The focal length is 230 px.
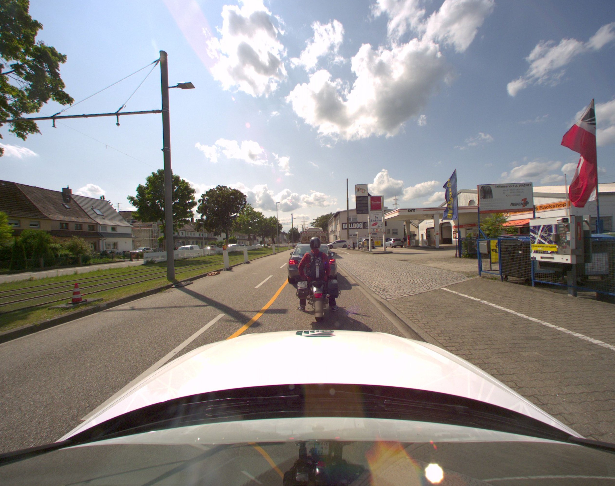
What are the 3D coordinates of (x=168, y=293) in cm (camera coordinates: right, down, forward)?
(-471, 169, 806)

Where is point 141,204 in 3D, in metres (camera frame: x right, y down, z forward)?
(-16.08, -3.74, 23.11)

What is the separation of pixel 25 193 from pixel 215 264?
32485 mm

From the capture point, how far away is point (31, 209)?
97.6ft

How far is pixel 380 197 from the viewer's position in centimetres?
2533

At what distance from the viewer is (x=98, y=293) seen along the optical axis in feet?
27.3

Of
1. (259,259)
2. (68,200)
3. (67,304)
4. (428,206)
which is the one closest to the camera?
(67,304)

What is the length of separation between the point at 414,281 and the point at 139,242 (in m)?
56.0

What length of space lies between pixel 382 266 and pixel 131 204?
968 inches

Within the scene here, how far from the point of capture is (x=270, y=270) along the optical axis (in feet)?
42.4

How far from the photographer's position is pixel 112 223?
40.3 m

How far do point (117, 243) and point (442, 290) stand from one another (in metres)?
49.5

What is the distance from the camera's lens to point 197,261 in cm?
2373

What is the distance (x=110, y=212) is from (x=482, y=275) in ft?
177

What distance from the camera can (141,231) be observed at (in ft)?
160

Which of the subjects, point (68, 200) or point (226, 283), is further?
point (68, 200)

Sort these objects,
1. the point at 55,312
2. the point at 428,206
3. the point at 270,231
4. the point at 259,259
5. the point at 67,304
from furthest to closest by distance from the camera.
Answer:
the point at 270,231 → the point at 428,206 → the point at 259,259 → the point at 67,304 → the point at 55,312

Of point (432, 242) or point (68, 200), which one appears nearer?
point (432, 242)

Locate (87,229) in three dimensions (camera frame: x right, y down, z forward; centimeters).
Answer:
(-3285, -208, 3574)

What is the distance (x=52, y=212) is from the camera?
32.1 meters

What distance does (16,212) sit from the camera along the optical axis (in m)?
27.9

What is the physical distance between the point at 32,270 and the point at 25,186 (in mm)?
21059
